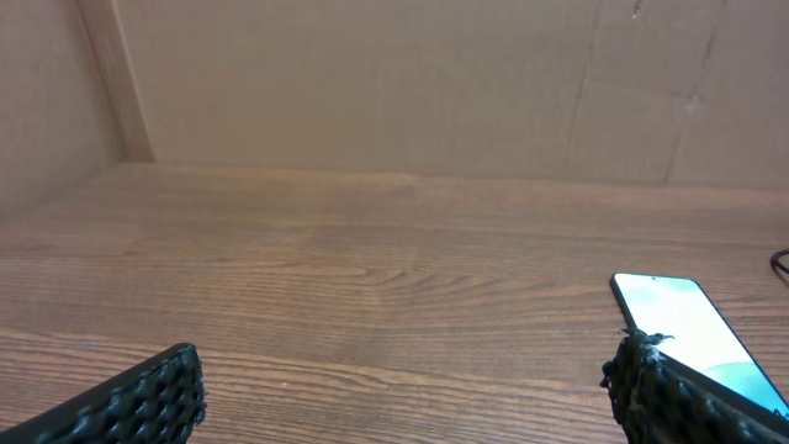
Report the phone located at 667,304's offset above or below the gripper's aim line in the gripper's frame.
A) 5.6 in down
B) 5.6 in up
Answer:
A
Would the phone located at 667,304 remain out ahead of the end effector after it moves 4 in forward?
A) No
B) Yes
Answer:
B
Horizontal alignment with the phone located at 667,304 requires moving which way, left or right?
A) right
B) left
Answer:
A
